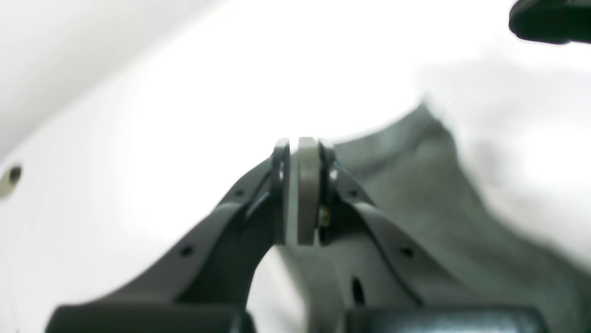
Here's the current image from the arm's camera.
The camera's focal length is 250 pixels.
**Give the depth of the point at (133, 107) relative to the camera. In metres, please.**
Maybe 0.398 metres.

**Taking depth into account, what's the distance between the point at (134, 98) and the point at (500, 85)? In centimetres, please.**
Straight line: 49.7 centimetres.

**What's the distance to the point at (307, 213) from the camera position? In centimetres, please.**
Close to 9.4 centimetres.

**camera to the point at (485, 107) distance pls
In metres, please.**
Approximately 0.234 metres.

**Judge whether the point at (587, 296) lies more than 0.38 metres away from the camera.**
No

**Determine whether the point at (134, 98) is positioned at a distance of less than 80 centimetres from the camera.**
Yes

